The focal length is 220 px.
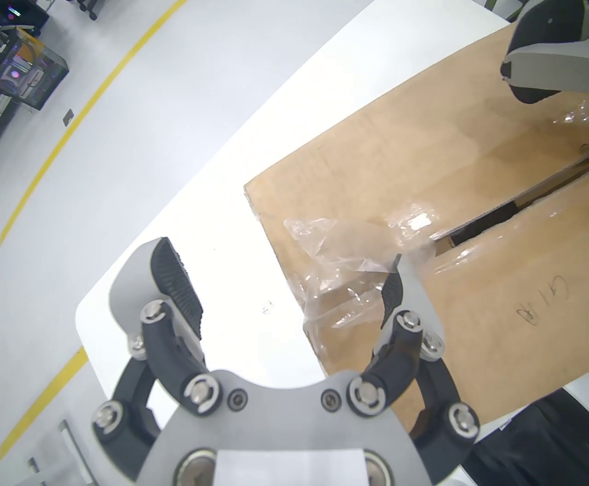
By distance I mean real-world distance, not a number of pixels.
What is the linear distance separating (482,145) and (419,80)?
2.72 inches

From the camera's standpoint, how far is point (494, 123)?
14.2 centimetres

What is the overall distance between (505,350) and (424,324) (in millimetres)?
104

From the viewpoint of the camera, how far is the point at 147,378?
77 millimetres

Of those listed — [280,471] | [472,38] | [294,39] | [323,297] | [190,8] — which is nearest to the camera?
[280,471]

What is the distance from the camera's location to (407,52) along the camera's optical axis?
0.325 metres

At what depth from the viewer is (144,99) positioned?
131.8cm

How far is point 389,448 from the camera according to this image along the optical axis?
0.161ft

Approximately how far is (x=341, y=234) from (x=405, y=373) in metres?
0.112

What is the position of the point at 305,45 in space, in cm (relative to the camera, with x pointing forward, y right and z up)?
(105.8, 9.6, 100.2)

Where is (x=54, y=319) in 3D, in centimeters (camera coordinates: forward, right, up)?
(134.2, -153.8, -49.5)

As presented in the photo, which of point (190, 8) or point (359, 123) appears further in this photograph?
point (190, 8)

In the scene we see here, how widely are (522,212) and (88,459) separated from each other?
2160 millimetres

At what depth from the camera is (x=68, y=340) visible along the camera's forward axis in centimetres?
128.4

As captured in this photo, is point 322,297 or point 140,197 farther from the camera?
point 140,197

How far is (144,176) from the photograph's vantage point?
4.077ft

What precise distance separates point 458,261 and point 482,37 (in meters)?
0.413

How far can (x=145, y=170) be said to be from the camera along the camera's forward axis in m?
1.244

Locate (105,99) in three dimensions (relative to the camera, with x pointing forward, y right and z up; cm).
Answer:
(143.4, -126.8, 101.9)

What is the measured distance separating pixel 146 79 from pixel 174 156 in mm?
656

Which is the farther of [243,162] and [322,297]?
[243,162]

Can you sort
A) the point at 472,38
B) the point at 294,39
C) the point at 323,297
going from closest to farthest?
the point at 323,297
the point at 472,38
the point at 294,39

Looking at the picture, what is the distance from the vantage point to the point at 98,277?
1.260 meters
